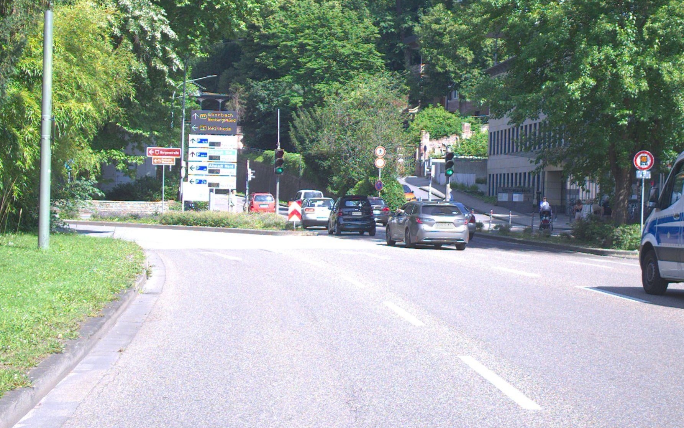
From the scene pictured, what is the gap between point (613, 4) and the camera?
127 ft

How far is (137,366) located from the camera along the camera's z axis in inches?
447

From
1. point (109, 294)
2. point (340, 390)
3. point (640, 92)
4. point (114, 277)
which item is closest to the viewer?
point (340, 390)

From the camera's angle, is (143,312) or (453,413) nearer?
(453,413)

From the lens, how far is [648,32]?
3904 centimetres

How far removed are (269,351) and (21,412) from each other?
436 centimetres

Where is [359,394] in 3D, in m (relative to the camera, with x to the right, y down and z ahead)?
(0.13, 1.34, 9.80)

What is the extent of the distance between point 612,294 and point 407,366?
28.3 feet

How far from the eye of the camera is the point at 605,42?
39.0 m

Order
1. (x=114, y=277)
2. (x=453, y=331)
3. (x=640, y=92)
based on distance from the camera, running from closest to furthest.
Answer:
(x=453, y=331)
(x=114, y=277)
(x=640, y=92)

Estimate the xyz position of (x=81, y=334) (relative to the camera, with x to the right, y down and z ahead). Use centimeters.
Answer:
(-242, 111, 1220)

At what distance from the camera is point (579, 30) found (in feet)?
127

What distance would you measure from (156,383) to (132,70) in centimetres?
2850

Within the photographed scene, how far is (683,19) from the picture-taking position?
38604 mm

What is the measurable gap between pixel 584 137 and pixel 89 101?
19.5 meters

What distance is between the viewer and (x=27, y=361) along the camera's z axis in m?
10.5

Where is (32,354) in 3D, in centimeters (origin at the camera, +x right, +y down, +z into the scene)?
(-251, 113, 1066)

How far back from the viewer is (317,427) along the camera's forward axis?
8498 mm

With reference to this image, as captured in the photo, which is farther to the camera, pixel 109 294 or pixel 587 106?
pixel 587 106

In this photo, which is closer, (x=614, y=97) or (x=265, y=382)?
(x=265, y=382)

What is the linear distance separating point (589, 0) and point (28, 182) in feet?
59.7

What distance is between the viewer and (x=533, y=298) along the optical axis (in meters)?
18.8

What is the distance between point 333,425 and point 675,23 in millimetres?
31587
